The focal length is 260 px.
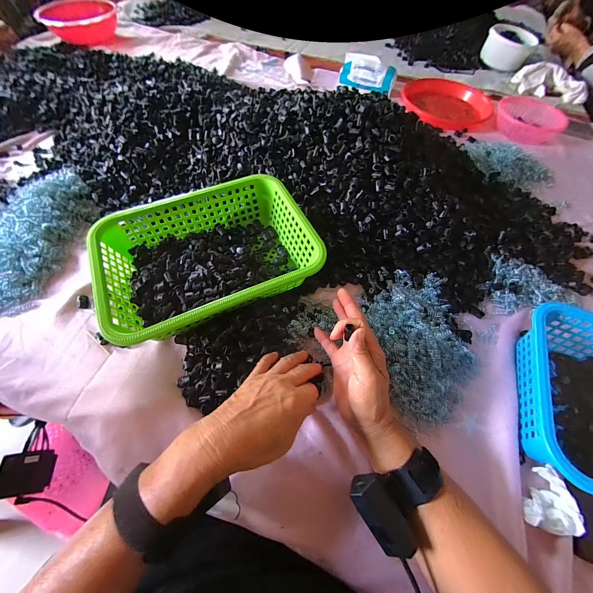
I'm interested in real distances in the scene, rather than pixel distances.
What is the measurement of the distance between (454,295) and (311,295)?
0.756ft

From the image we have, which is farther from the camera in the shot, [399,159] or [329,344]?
[399,159]

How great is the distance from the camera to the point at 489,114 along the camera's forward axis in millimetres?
720

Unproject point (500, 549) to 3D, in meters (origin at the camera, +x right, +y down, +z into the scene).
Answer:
(0.183, 0.228, 0.233)

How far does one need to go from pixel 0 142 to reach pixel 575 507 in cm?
116.6

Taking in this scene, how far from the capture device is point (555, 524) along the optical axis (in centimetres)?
28.2

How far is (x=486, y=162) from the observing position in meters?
0.595

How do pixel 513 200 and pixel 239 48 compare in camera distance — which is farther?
pixel 239 48

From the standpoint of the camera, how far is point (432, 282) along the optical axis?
420 mm

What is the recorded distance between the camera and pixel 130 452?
0.996 ft

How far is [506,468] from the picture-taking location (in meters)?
0.310

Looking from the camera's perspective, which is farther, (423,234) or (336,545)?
(423,234)

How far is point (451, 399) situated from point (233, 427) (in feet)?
0.969

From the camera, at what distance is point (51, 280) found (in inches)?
16.64

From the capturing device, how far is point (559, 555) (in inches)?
10.92

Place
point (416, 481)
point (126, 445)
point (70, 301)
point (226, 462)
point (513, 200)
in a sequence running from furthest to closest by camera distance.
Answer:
point (513, 200) → point (70, 301) → point (126, 445) → point (416, 481) → point (226, 462)

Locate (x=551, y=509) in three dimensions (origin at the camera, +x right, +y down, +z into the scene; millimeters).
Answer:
(287, 240, 292)

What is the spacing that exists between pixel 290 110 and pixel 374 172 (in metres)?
0.196

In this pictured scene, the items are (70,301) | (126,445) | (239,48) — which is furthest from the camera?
(239,48)

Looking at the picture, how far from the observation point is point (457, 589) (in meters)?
0.231

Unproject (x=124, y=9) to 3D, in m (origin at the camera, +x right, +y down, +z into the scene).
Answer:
(-0.674, -1.125, 1.019)

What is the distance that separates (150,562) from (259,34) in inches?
56.04

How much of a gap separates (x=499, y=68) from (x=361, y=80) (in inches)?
23.31
